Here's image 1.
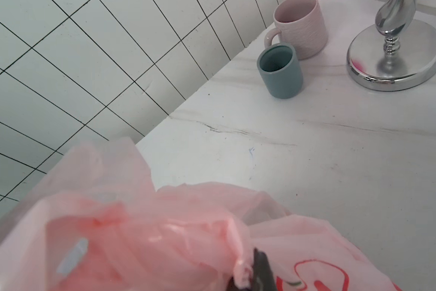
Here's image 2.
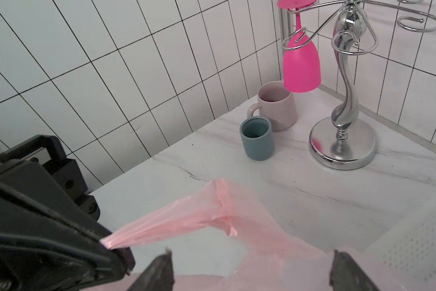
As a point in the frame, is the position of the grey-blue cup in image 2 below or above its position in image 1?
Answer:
below
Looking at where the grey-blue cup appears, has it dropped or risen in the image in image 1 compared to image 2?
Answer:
risen
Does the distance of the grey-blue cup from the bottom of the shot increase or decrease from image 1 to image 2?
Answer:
decrease
